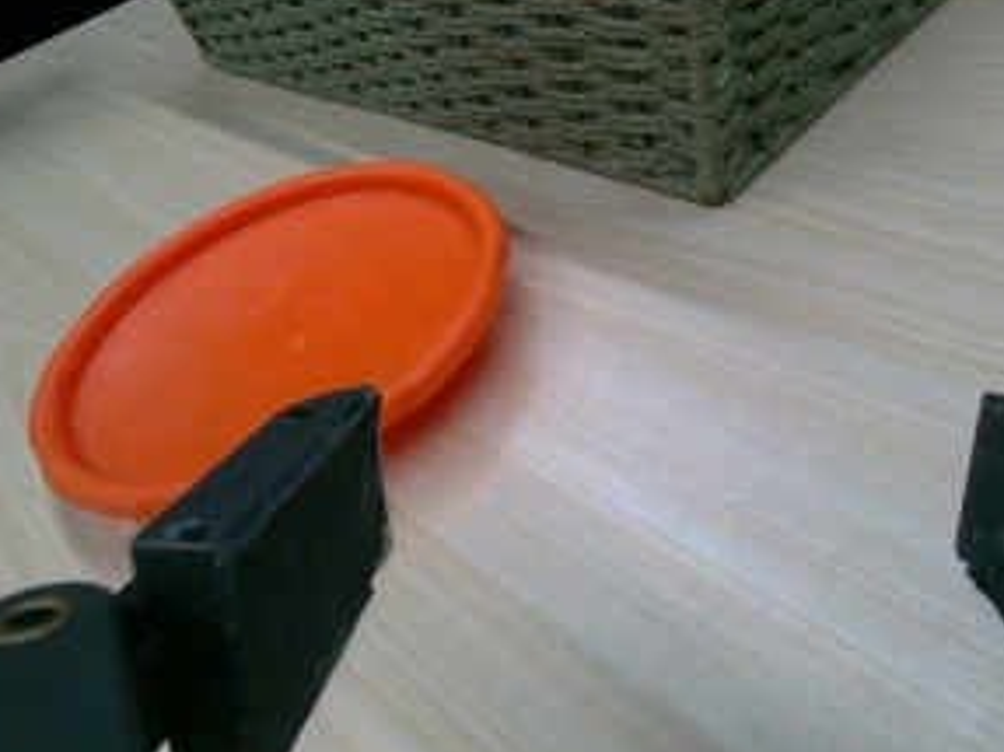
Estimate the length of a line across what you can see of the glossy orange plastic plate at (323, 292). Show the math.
Real span ≈ 14.8 cm
Opposite edges: (34, 420), (507, 236)
Span in pixels = √((507 − 34)² + (420 − 236)²) = 508 px
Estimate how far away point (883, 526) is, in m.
0.163
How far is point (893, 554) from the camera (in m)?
0.158
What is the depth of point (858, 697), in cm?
14.1
